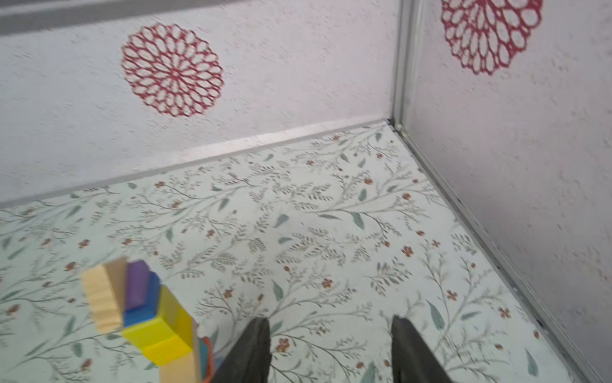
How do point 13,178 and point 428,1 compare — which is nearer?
point 428,1

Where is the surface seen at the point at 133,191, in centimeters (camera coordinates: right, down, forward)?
(-32.8, -0.2, 59.5)

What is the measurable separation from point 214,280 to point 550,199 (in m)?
0.467

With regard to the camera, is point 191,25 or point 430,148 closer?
point 191,25

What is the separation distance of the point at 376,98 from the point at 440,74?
0.178m

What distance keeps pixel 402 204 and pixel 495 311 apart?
192 mm

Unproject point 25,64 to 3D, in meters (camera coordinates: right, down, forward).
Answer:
(-0.462, -0.199, 0.511)

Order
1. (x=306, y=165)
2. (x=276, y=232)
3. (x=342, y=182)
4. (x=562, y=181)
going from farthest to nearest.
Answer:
1. (x=306, y=165)
2. (x=342, y=182)
3. (x=276, y=232)
4. (x=562, y=181)

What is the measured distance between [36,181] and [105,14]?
379mm

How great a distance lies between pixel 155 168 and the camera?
63.8 centimetres

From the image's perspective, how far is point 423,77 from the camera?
57.6 cm

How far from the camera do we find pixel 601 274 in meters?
0.309

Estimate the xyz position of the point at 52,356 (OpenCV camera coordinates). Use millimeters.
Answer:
(-313, 189, 408)

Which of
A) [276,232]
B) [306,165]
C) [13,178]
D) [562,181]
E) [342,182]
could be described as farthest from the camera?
[13,178]

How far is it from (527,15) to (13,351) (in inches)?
29.51

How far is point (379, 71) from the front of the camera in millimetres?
629

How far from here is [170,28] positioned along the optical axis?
508mm

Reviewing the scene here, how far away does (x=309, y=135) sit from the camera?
0.656 meters

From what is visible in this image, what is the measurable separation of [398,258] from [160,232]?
0.391 metres

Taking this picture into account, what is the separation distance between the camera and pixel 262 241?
0.479m

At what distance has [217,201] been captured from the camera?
55.3 cm

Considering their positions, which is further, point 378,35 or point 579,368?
point 378,35

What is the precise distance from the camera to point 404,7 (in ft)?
1.734
